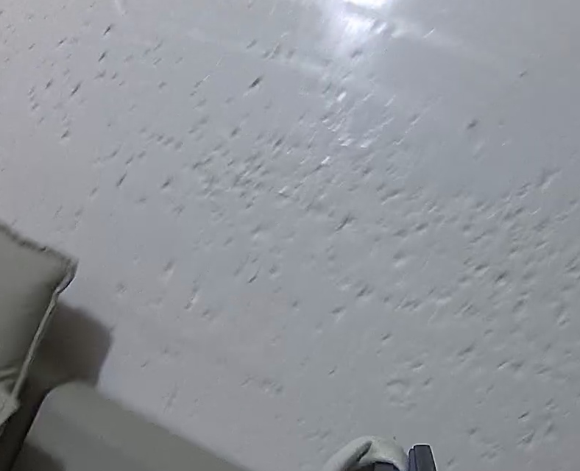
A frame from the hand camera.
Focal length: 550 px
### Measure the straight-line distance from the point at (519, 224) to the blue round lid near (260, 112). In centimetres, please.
I can't spot any blue round lid.

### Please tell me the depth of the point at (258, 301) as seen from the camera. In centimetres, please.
83.4 cm

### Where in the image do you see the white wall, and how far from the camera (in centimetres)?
(479, 179), 76.2 cm

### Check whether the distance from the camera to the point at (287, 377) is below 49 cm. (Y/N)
N

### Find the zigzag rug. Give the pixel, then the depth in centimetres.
I can't tell, because I don't see any zigzag rug.

